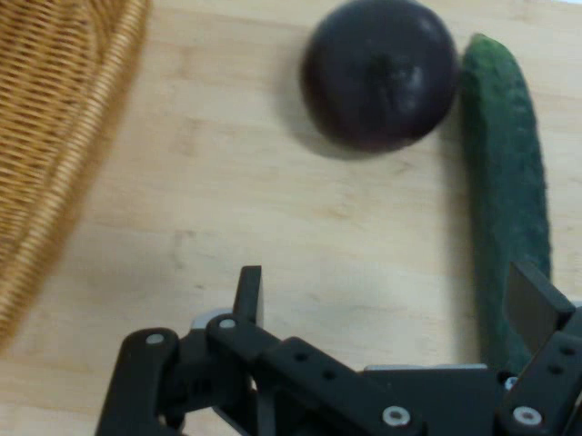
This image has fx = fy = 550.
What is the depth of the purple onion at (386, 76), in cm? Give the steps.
True size ≈ 8.1 cm
Opposite edges: (301, 76), (457, 76)
Apparent size = 457 − 301 = 156 px
Distance from the camera = focal length × true size / apparent size = 550 × 8.1 / 156 = 28.6 cm
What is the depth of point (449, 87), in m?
0.283
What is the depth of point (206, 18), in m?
0.354
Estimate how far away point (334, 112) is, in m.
0.282
